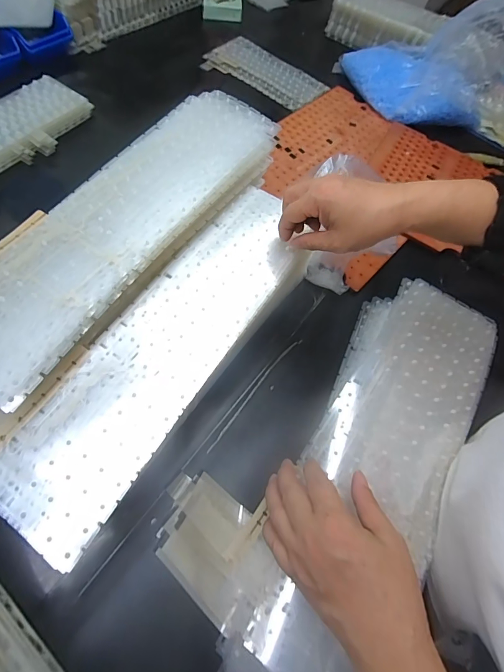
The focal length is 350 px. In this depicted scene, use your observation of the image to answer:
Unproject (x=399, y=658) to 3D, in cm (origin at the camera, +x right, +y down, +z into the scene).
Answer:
(8.7, 19.4, 25.3)

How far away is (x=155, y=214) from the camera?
343 mm

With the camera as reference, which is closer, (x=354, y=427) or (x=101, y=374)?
(x=101, y=374)

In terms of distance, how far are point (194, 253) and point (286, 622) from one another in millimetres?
347

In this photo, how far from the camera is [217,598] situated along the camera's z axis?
0.352m

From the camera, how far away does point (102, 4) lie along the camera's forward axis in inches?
26.14

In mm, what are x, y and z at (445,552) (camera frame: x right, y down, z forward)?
(158, 178, 339)

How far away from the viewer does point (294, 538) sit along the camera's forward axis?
0.307 metres

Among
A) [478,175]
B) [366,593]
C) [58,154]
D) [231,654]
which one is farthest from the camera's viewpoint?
[478,175]

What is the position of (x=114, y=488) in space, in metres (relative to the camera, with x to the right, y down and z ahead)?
(-0.114, 0.121, 0.291)

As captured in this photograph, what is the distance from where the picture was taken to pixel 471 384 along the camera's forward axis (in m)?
0.435

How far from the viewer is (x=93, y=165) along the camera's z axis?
2.085ft

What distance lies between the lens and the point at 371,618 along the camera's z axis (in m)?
0.264

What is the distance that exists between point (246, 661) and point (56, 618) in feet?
0.612

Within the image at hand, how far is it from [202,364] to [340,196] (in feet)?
0.692

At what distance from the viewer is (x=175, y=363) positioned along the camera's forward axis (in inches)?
13.39

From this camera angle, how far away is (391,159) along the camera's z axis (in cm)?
68.4

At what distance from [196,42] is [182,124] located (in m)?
0.658

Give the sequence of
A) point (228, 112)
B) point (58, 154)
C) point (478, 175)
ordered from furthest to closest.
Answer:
1. point (478, 175)
2. point (58, 154)
3. point (228, 112)

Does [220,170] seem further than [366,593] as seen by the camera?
Yes

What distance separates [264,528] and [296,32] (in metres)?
1.108

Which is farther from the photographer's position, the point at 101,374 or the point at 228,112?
the point at 228,112

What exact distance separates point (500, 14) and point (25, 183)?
890 millimetres
